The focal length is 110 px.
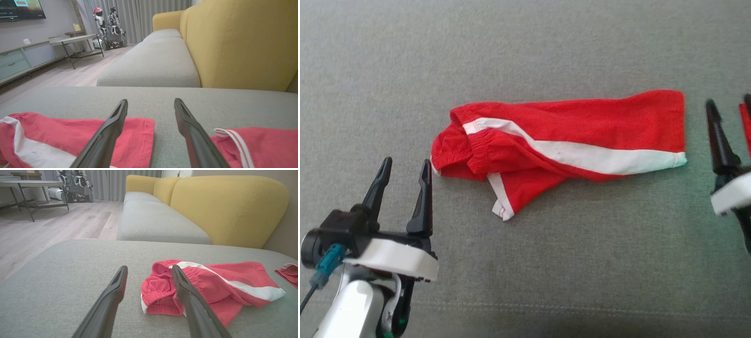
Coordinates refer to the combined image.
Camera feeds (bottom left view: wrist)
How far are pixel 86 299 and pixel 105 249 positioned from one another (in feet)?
0.616

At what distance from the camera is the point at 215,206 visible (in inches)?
28.14

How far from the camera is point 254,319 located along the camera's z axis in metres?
0.204

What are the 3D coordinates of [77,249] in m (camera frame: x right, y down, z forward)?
(-0.226, -0.030, 0.353)

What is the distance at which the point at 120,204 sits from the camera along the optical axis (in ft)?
9.708

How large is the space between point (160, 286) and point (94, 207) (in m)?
2.729

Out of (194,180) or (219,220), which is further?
(194,180)

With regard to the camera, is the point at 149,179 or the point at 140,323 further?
the point at 149,179

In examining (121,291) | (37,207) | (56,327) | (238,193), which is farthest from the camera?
(37,207)

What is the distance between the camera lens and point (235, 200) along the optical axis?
578 mm

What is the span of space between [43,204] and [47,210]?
0.744 metres

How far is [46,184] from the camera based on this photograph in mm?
1464

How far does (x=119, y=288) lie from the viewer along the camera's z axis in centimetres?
8.1

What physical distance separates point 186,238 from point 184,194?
751mm

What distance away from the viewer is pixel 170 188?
4.940 feet

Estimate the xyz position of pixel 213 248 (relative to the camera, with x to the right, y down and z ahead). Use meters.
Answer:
(0.251, -0.039, 0.441)

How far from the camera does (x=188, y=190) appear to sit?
1056mm

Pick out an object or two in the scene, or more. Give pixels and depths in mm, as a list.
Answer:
- yellow backrest [228, 205]: 616 mm
- garment [209, 286]: 171 mm
